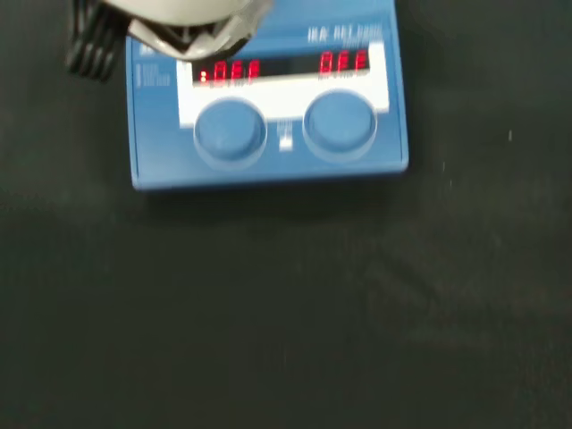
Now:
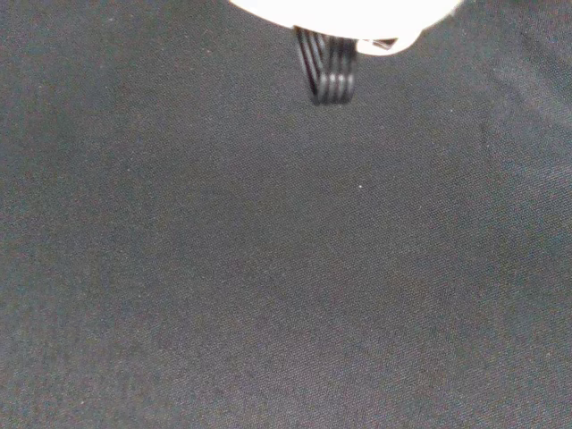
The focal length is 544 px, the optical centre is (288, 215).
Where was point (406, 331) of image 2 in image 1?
out of view
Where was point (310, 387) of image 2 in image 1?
out of view
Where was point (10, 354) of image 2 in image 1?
out of view
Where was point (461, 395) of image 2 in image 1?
out of view
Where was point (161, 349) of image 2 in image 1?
out of view
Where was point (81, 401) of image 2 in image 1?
out of view
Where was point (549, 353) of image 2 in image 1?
out of view
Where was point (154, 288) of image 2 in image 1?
out of view
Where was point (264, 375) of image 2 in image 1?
out of view
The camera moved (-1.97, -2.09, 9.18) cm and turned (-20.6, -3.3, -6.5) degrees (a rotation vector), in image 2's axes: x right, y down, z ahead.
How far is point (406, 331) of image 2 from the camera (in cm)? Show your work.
Same point in image 1: out of view, so can't triangulate
Estimated depth ≈ 20.9 cm
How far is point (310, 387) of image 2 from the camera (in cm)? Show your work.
Same point in image 1: out of view, so can't triangulate
Estimated depth ≈ 20.7 cm
